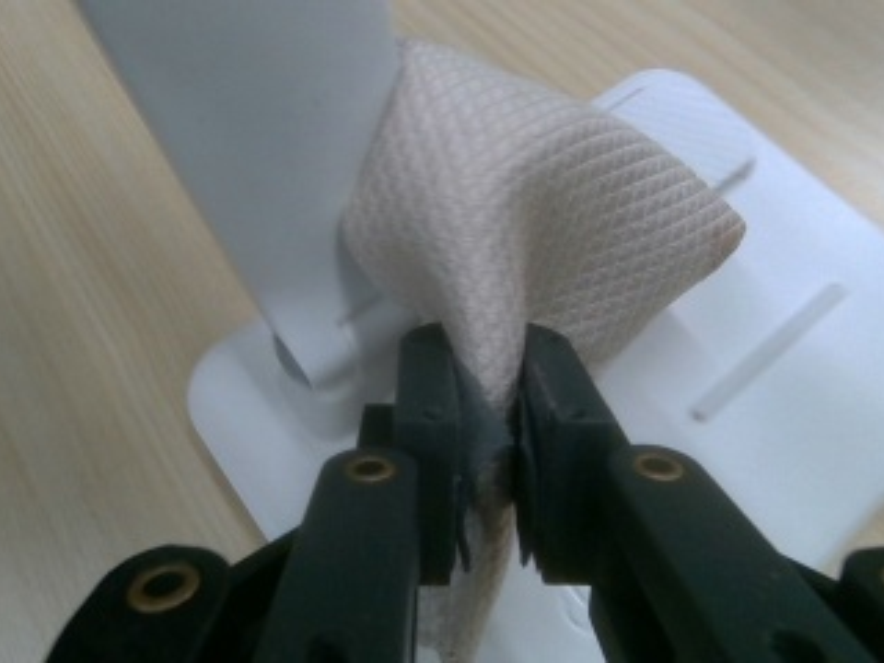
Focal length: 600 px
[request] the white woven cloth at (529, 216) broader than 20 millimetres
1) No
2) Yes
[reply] 2)
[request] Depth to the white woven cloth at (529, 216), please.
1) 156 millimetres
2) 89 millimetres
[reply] 2)
